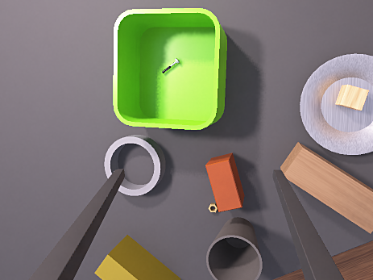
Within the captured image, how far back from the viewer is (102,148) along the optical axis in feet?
1.614

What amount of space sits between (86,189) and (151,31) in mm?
296

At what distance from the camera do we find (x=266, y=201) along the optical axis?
428 mm

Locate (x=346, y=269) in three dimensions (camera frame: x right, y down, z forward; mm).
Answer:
(664, 532, 1117)

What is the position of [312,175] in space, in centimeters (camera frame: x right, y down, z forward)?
(16.8, 4.7, 35.7)

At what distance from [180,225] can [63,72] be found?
33.0 cm

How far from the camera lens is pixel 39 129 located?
1.706ft

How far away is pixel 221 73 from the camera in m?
0.368

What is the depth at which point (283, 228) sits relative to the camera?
428mm

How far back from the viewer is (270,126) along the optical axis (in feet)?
1.342

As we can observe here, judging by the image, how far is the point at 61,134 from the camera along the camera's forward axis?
509 millimetres

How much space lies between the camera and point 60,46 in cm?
48.4

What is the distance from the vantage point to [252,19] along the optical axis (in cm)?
39.2

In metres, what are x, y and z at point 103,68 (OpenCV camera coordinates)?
(-0.138, -0.121, 0.469)
